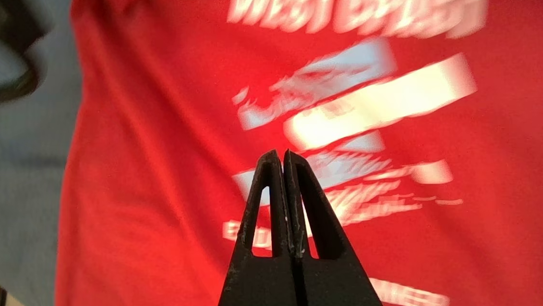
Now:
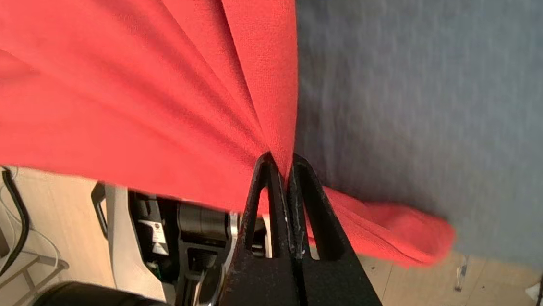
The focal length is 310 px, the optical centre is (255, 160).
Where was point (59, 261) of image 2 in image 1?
out of view
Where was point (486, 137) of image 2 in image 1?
out of view
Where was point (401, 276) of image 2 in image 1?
out of view
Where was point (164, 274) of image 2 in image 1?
out of view
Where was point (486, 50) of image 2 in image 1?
out of view
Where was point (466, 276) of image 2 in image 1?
out of view
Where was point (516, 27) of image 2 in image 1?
out of view
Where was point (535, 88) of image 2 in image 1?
out of view
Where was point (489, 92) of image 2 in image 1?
out of view
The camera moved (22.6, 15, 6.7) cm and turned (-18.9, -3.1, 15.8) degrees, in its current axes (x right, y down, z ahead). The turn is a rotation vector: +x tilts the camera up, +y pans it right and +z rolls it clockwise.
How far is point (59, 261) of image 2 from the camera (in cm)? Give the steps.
Match in image 1: out of view, so can't triangulate
Estimated depth ≈ 137.1 cm
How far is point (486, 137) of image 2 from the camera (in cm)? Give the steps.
Match in image 1: out of view, so can't triangulate
Estimated depth ≈ 11.9 cm
